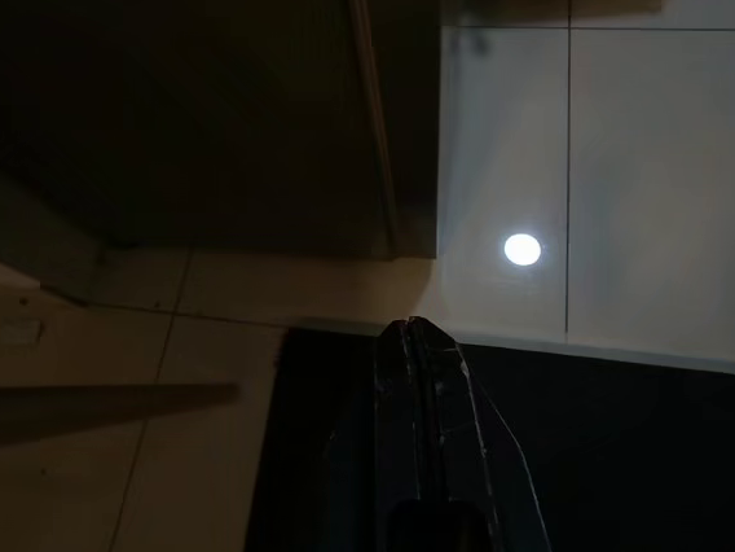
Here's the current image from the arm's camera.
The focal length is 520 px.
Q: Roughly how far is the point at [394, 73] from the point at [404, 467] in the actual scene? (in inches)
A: ~15.1in
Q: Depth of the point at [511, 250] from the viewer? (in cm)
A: Approximately 81.0cm.
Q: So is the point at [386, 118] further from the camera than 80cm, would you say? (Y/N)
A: N.
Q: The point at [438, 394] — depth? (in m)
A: Maybe 0.080m.
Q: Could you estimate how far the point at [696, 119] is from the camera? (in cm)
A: The camera is 84.6cm from the point at [696, 119].
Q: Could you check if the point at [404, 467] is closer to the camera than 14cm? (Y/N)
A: Y.
